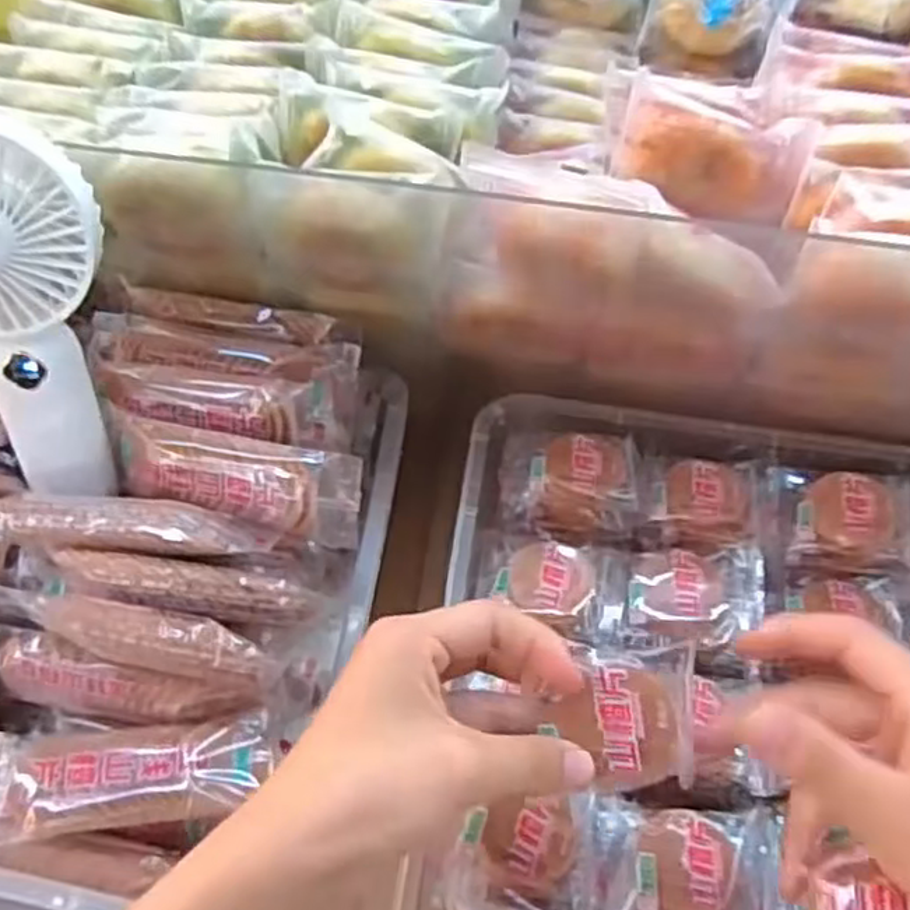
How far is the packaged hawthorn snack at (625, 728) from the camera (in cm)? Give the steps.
Endpoints: (537, 727), (691, 727)
Actual span ≈ 5.1 cm
Apparent span = 691 - 537 = 154 px
Focal length ≈ 870 px
Distance = focal length * actual span / apparent span = 870 * 5.1 / 154 = 28.8 cm
